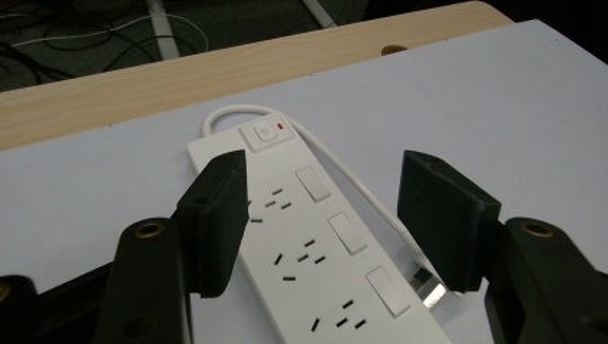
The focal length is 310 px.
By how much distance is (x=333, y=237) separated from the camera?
8.27 inches

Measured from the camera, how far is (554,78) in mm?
386

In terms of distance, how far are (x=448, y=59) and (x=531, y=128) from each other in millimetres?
124

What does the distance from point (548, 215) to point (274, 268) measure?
0.245m

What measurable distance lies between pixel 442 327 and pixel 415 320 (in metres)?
0.034

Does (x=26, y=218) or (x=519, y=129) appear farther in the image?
(x=519, y=129)

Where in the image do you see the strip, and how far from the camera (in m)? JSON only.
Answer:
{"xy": [316, 251], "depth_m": 0.203}

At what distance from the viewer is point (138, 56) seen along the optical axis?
131.4 cm

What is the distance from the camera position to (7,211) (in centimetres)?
21.9

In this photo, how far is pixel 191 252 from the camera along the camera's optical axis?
7.5 centimetres

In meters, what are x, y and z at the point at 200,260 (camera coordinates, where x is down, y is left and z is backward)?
(0.021, 0.025, -0.074)

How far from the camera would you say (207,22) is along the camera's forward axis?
4.885 feet

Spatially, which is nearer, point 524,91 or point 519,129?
point 519,129

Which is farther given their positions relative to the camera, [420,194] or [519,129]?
[519,129]

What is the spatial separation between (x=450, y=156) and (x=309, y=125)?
13.8 cm

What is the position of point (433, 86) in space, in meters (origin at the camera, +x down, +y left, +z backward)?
(-0.096, -0.146, -0.349)

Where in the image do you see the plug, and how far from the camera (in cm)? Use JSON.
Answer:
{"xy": [428, 287], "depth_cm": 20.5}

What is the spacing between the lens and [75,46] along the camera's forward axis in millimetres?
1303

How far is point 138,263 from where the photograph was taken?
0.062 metres
